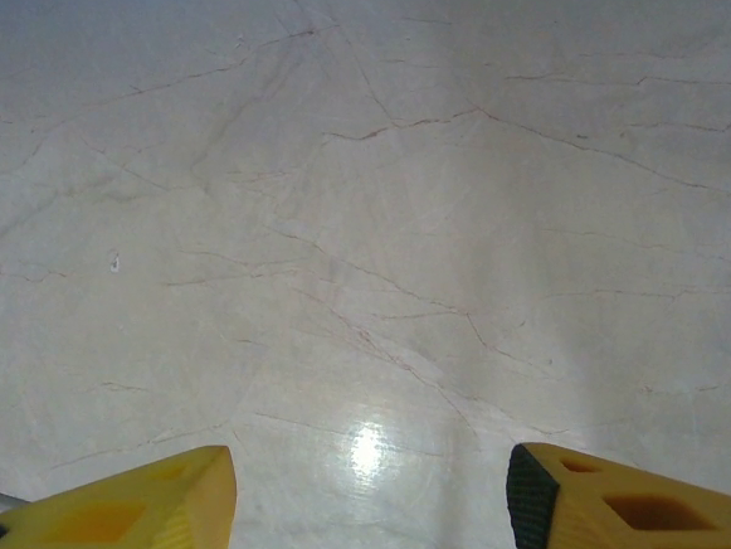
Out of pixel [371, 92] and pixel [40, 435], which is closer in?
pixel [371, 92]
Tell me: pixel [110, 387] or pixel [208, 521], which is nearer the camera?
pixel [208, 521]
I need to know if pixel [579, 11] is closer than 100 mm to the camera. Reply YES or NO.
NO
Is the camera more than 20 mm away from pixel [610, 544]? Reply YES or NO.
YES
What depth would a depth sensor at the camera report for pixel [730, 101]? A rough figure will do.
180 mm
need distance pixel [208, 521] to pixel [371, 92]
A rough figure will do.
185 mm
